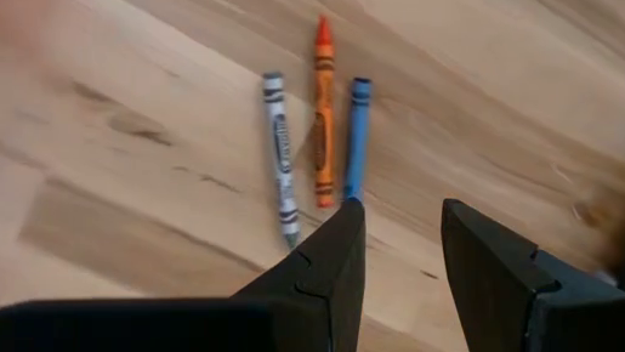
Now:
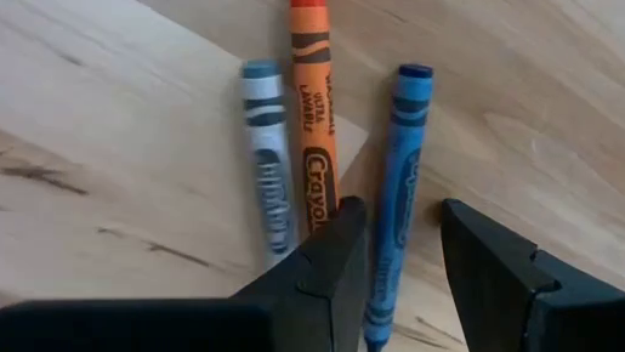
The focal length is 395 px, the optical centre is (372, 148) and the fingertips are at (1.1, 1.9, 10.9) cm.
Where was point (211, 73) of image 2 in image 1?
[245, 81]
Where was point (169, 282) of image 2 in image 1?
[212, 200]
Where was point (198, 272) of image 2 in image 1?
[230, 193]
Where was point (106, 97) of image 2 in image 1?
[188, 93]
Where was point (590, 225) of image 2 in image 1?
[453, 166]
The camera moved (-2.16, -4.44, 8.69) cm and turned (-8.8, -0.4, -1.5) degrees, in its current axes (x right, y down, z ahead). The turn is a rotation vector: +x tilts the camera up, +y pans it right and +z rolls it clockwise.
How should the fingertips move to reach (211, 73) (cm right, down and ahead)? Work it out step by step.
Match in image 1: (245, 81)
Lens distortion: small
Without the rotation = (245, 81) rotated by (8.8, 0.4, 1.5) degrees = (246, 13)
Shift in y = 13 - 73 = -60 px
Pixels from centre = 13 - 148 = -135 px
Depth = (focal length · move down - pixels from centre · move ahead) / shift = (395 · (-4.44) - (-135) · 8.69) / (-60) = (-1753.8 - (-1173.15)) / (-60) = -580.65 / (-60) = 9.7 cm
Right of the camera = (x - centre x) · depth / focal length = (211 - 372) · 9.7 / 395 = -4.0 cm
Down from the camera = (y - centre y) · depth / focal length = (73 - 148) · 9.7 / 395 = -1.8 cm
Offset = (right, down, depth) - fingertips = (-4.0, -1.8, 9.7) - (1.1, 1.9, 10.9) = (-5.1, -3.7, -1.2) cm
Between the fingers? no
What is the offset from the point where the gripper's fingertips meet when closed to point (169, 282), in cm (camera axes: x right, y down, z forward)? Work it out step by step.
Match in image 1: (212, 200)
Lens distortion: small
Without the rotation = (212, 200) rotated by (8.8, 0.4, 1.5) degrees = (216, 135)
Shift in y = 135 - 282 = -147 px
Pixels from centre = 135 - 148 = -13 px
Depth = (focal length · move down - pixels from centre · move ahead) / shift = (395 · (-4.44) - (-13) · 8.69) / (-147) = (-1753.8 - (-112.97)) / (-147) = -1640.83 / (-147) = 11.2 cm
Right of the camera = (x - centre x) · depth / focal length = (169 - 372) · 11.2 / 395 = -5.8 cm
Down from the camera = (y - centre y) · depth / focal length = (282 - 148) · 11.2 / 395 = 3.8 cm
Offset = (right, down, depth) - fingertips = (-5.8, 3.8, 11.2) - (1.1, 1.9, 10.9) = (-6.9, 1.9, 0.3) cm
Between the fingers? no
